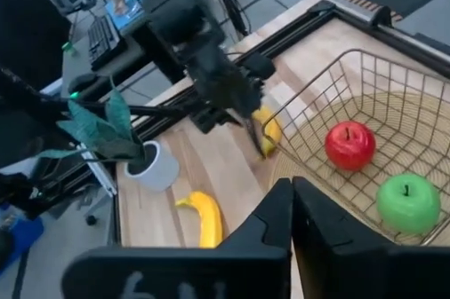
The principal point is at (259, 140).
What are the camera-frame x, y, z coordinates of the yellow banana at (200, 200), in m? The axes are x right, y up, z backward.
(-0.124, -0.119, -0.572)
